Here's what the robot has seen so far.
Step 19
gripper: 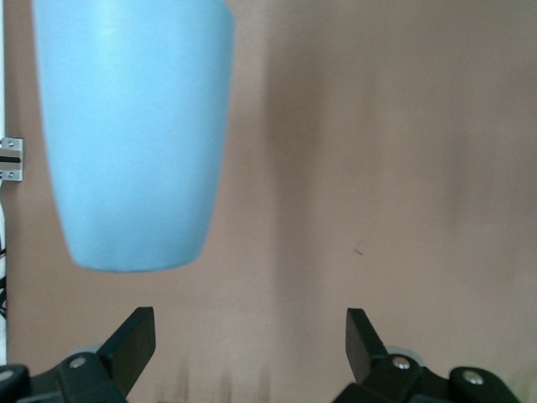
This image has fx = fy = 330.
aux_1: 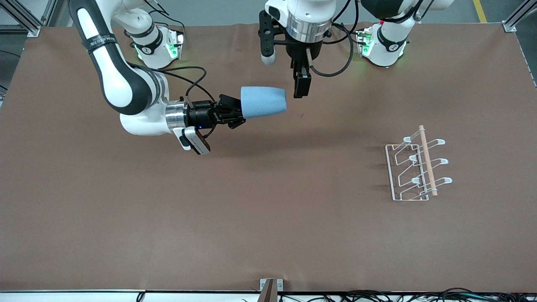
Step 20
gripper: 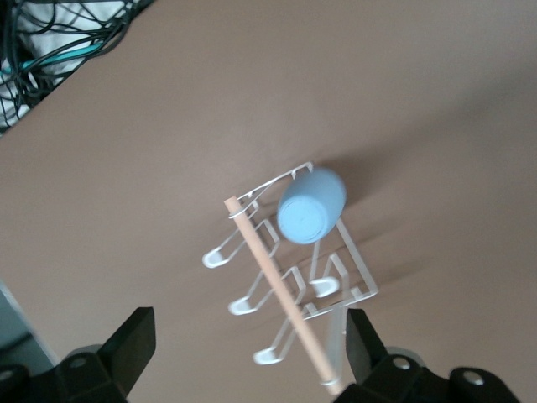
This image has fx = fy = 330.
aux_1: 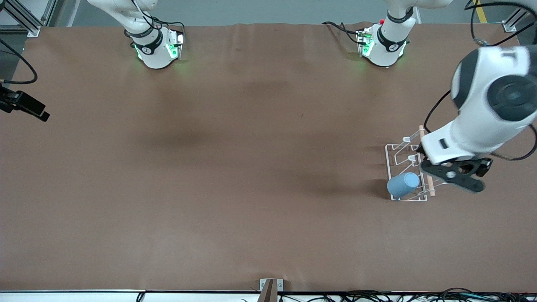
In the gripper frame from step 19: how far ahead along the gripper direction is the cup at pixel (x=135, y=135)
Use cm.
1.9 cm

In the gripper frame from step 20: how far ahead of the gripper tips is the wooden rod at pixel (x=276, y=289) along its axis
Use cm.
18.3 cm

